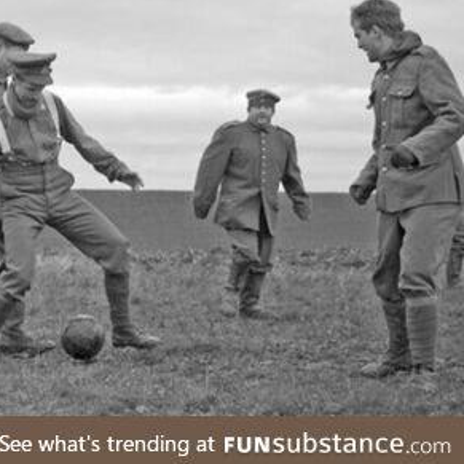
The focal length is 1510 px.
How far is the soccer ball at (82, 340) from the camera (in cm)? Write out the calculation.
Opposite edges: (82, 313), (82, 361)
Actual size ≈ 31.7 cm
Size in pixels = 361 - 313 = 48 px
Distance = focal length · actual size / size in pixels = 1510 · 31.7 / 48 = 997.2 cm
